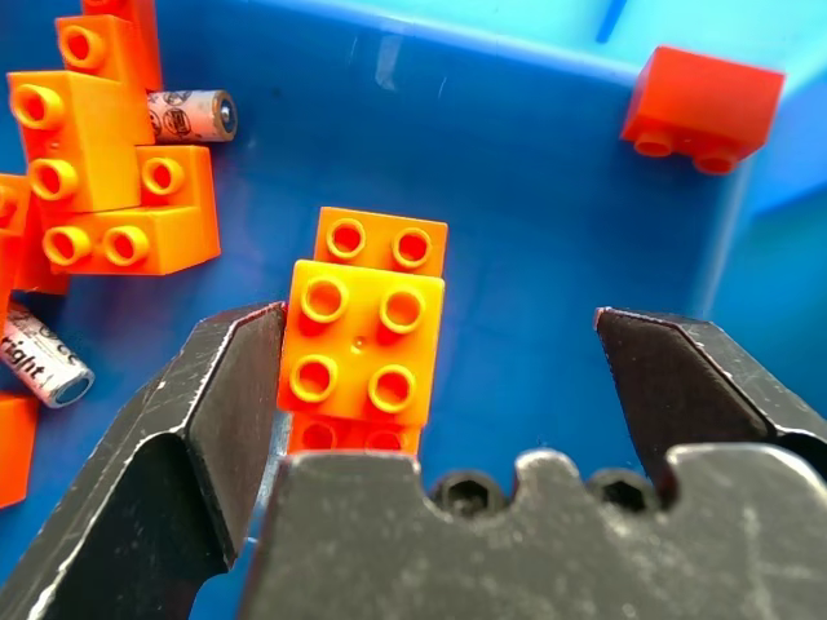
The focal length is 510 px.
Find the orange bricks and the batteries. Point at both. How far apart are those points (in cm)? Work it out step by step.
Orange bricks: pixel (366, 330), depth ≈ 10.7 cm
Batteries: pixel (185, 114), depth ≈ 14.1 cm
Offset across the image ≈ 8.0 cm
Depth offset = 14.1 - 10.7 = 3.4 cm
Straight-line distance = sqrt(offset across the image^2 + depth offset^2) = sqrt(8.0^2 + 3.4^2) = 8.7 cm
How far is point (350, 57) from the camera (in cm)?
15.0
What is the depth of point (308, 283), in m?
0.106
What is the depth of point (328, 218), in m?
0.115
